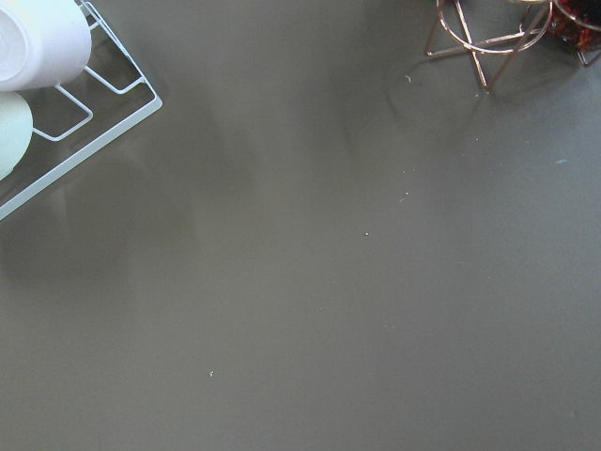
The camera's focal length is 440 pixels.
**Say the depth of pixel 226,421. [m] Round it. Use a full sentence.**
The camera is separated from pixel 226,421 by 0.35 m.

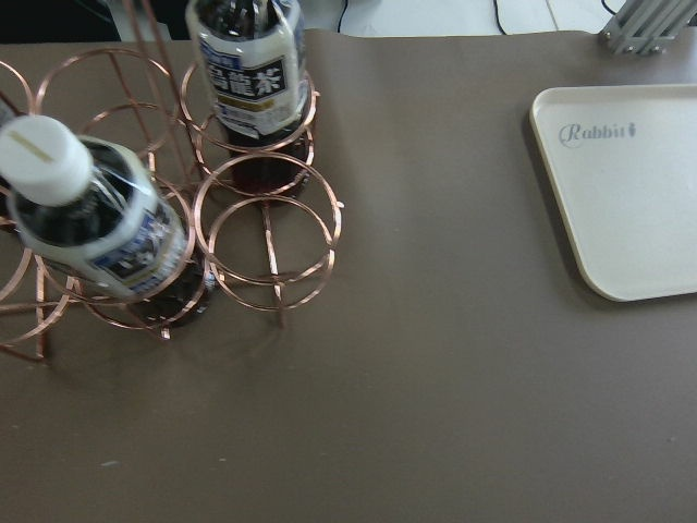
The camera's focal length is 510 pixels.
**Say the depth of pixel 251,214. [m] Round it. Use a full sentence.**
The camera is separated from pixel 251,214 by 0.43 m.

